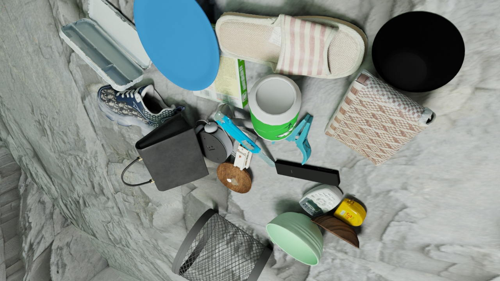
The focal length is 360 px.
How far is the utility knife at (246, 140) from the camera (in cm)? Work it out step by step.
Edges: (215, 113), (273, 166)
True span parallel to the image plane ≈ 17.1 cm
Apparent span = √((273 − 215)² + (166 − 113)²) = 79 px
Distance = focal length × true span / apparent span = 360 × 17.1 / 79 = 77.9 cm
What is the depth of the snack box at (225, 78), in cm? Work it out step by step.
Edges: (193, 91), (245, 106)
True span parallel to the image plane ≈ 11.0 cm
Apparent span = √((245 − 193)² + (106 − 91)²) = 54 px
Distance = focal length × true span / apparent span = 360 × 11.0 / 54 = 73.3 cm
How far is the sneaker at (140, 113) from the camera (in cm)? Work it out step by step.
Edges: (97, 93), (184, 108)
True span parallel to the image plane ≈ 23.2 cm
Apparent span = √((184 − 97)² + (108 − 93)²) = 88 px
Distance = focal length × true span / apparent span = 360 × 23.2 / 88 = 94.9 cm
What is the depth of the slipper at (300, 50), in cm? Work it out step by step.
Edges: (215, 32), (367, 48)
True span parallel to the image plane ≈ 25.0 cm
Apparent span = √((367 − 215)² + (48 − 32)²) = 153 px
Distance = focal length × true span / apparent span = 360 × 25.0 / 153 = 58.8 cm
